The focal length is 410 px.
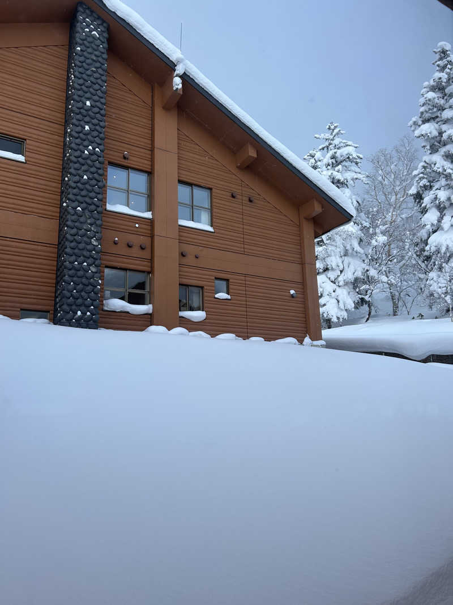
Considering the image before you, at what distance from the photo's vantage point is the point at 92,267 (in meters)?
8.58

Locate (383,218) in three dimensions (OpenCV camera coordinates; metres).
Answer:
(10.52, -5.61, 27.19)

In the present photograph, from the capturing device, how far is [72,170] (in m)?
8.77

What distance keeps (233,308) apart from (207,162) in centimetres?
431

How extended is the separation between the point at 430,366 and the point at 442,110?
73.7 ft

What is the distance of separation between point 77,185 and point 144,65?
4.28m

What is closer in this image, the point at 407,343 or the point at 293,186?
the point at 293,186

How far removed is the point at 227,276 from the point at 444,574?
9518 mm

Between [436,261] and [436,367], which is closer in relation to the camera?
[436,367]

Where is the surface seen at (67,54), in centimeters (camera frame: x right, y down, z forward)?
(-387, -605, 991)

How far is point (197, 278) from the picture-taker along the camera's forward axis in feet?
35.6

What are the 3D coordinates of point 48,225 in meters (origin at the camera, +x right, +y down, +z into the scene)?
(-3.91, -1.68, 8.91)

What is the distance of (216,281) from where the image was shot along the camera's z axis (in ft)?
37.3

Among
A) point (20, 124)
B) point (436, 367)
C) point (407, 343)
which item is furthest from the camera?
point (407, 343)

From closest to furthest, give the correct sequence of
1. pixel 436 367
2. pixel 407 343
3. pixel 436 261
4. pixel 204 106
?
pixel 436 367 → pixel 204 106 → pixel 407 343 → pixel 436 261

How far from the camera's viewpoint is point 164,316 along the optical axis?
32.0ft

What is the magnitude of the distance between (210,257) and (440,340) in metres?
9.19

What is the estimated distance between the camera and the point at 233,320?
37.0ft

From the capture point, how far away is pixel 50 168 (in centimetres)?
924

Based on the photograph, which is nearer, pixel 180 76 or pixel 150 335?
pixel 150 335

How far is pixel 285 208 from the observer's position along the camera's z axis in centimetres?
1295

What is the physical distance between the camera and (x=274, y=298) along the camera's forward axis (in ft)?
39.8

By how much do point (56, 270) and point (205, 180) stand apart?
5.06 meters
